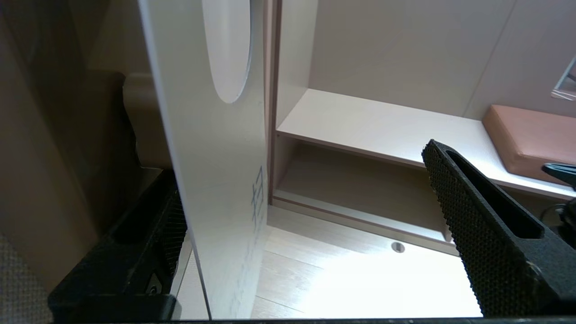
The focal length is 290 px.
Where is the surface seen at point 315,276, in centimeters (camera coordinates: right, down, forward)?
(10.3, 40.8, 108.7)

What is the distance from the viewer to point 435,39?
3.724 feet

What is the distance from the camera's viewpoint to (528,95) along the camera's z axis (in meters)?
1.155

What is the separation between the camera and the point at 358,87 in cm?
133.8

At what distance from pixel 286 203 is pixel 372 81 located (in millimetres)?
671

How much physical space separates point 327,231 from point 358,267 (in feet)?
0.632

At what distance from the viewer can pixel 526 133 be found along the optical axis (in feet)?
3.409

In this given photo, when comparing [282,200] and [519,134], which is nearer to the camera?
[519,134]

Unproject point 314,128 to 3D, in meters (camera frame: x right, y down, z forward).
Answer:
(0.107, -0.157, 1.183)

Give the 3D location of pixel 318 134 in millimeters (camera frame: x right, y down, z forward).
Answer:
(122, -126, 1147)

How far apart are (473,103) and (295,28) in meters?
0.820

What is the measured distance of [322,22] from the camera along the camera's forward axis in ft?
4.013

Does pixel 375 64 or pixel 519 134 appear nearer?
pixel 519 134

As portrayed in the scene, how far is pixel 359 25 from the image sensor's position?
118.9 centimetres

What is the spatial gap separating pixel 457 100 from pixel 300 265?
95.6cm

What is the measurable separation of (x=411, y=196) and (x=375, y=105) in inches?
18.00

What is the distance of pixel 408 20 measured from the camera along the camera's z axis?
1.124 m

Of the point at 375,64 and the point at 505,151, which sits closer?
the point at 505,151

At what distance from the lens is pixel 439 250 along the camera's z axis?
3.855ft

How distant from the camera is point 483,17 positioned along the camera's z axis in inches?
41.15

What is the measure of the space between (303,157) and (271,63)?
679mm
